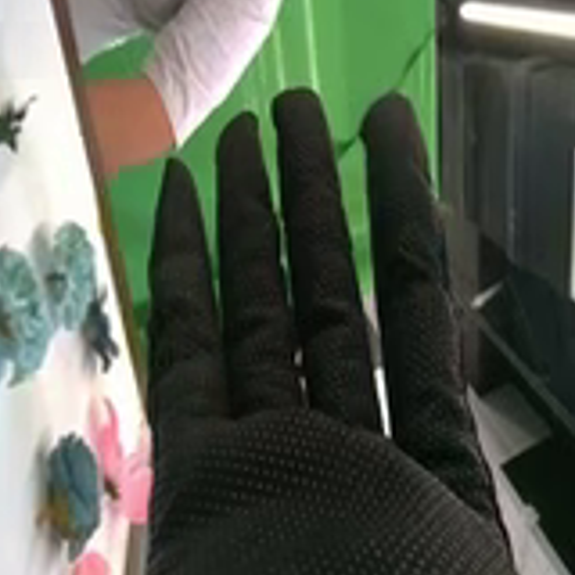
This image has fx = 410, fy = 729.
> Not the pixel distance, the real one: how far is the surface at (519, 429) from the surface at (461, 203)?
0.80 m
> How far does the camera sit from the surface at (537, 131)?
1.59 m
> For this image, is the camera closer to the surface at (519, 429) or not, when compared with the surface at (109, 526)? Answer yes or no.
no
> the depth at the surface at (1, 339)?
0.21 m
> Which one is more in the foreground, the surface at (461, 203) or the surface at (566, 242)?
the surface at (566, 242)
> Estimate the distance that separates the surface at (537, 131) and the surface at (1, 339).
1.83 m
